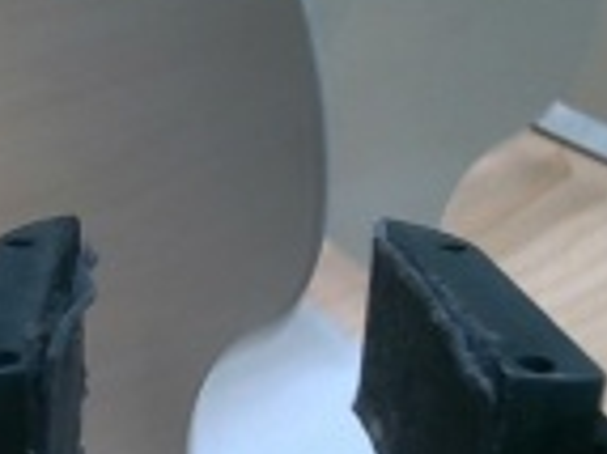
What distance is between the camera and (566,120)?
14.47 inches

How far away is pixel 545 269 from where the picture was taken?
0.297m

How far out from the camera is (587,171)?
34.2 cm

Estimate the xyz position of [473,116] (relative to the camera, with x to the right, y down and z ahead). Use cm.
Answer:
(3.7, -2.5, 21.9)

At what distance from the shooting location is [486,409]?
0.256 feet

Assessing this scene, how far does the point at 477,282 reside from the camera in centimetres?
9.3

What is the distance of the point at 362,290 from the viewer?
0.283m

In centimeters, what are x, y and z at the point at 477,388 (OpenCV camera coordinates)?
(1.4, 1.3, 8.0)

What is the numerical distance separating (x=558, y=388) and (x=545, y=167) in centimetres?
27.4

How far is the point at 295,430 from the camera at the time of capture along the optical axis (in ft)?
0.782

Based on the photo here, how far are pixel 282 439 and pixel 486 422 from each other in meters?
0.163

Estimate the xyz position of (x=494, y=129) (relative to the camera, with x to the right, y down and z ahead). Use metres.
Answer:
(0.041, -0.022, 0.217)

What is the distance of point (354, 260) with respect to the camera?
0.292 m

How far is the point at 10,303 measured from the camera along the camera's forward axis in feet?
0.269
